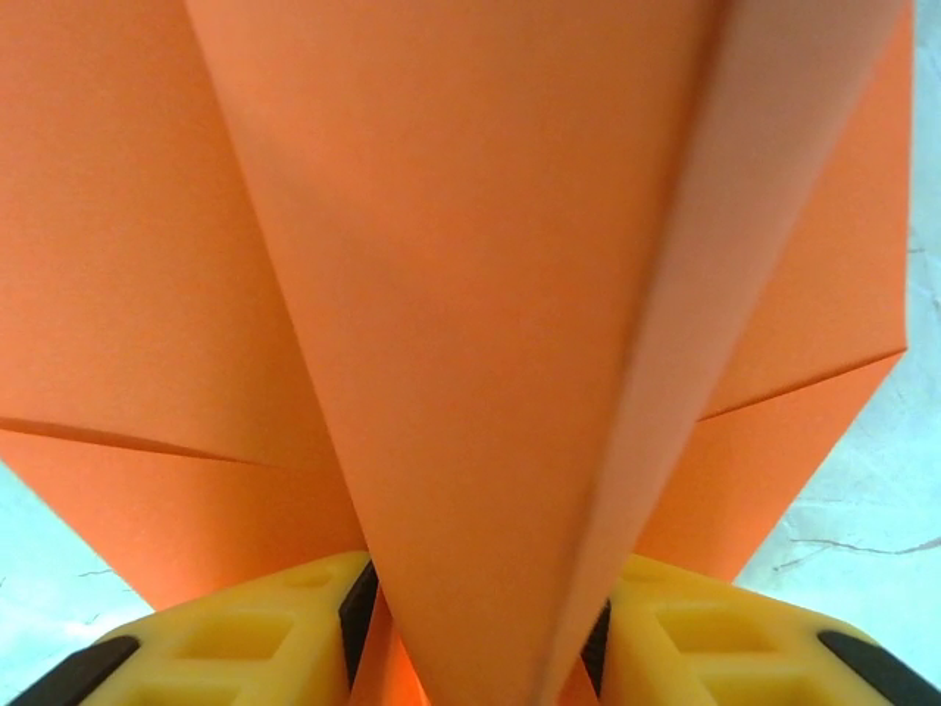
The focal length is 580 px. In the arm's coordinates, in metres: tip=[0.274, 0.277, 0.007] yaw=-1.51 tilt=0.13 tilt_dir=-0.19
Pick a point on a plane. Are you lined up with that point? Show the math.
Plane: pixel (471, 294)
Going straight down, the gripper lands at: (472, 573)
Offset right in the image ≈ -0.001 m
Offset up in the image ≈ 0.051 m
Image right, in the arm's axes = (cos(yaw), sin(yaw)) = (cos(-1.51), sin(-1.51)) = (0.061, -0.998)
Image up, in the arm's axes = (-sin(yaw), cos(yaw)) = (0.998, 0.061)
Move = offset right × image right + offset up × image up = -0.001 × (0.061, -0.998) + 0.051 × (0.998, 0.061) = (0.051, 0.004) m
New position = tip + move = (0.274, 0.277) + (0.051, 0.004) = (0.325, 0.281) m
Distance to move = √(0.051² + 0.004²) = 0.051 m
Lined up (within 0.02 m)? 0.051 ≥ 0.02, so no
